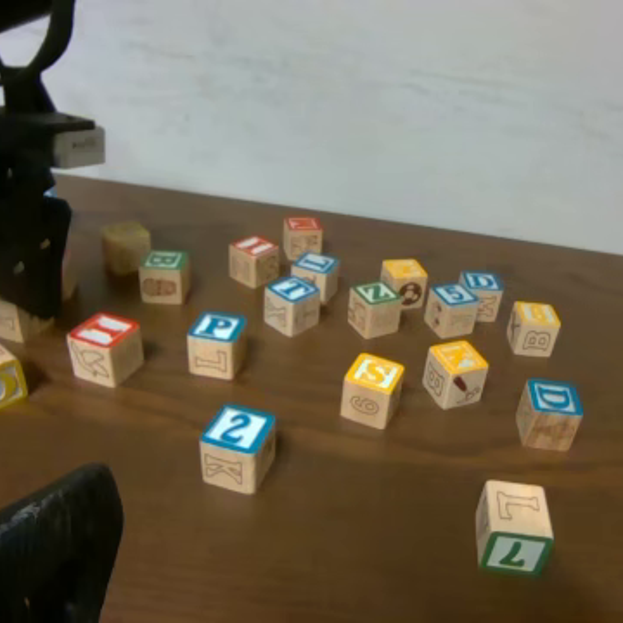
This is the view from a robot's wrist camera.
If the left half of the photo were blacked out, could you still see the cube at (513, 511)?
[a] no
[b] yes
b
If you tore the picture into two strips with a vertical tear separating the block at (239, 435) from the cube at (513, 511), which strip would the block at (239, 435) be on, the left or right strip?
[a] right
[b] left
b
